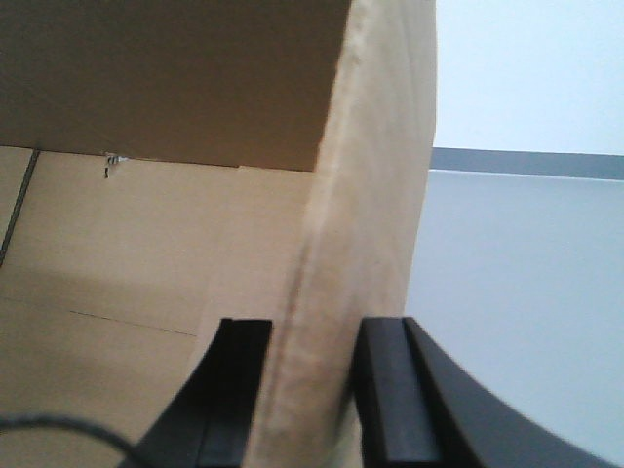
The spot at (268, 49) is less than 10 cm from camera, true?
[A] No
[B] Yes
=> [A]
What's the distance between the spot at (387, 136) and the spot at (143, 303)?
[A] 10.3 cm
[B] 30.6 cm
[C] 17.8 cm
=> [B]
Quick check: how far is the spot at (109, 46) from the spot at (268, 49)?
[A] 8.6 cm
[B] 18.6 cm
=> [A]
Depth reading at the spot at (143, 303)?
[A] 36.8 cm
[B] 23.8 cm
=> [A]
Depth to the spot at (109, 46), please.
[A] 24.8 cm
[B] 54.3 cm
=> [A]
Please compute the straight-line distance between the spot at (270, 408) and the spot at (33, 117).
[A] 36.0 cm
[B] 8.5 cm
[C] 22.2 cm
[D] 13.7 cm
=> [A]
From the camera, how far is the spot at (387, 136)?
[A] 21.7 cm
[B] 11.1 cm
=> [B]
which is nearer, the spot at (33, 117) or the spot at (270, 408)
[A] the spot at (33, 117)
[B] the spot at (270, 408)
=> [B]
